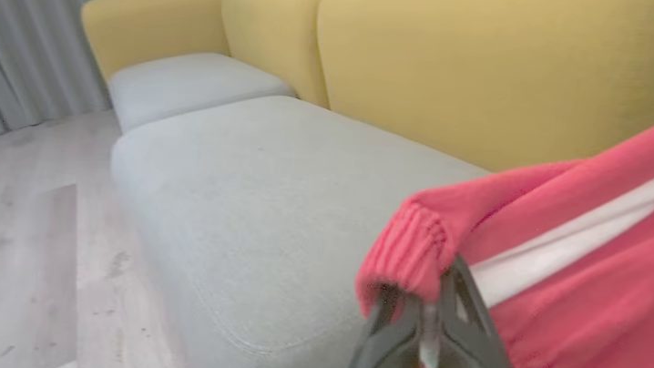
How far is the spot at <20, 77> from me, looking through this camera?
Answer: 3.077 m.
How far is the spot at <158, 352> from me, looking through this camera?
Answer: 1.044 m.
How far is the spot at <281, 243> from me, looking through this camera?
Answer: 0.663 m.
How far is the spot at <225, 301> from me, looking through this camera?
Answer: 0.600 m.
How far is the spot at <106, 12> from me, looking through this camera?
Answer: 2.487 m.
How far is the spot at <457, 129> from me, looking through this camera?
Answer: 0.949 m.
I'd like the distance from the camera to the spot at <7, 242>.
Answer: 1.683 m.
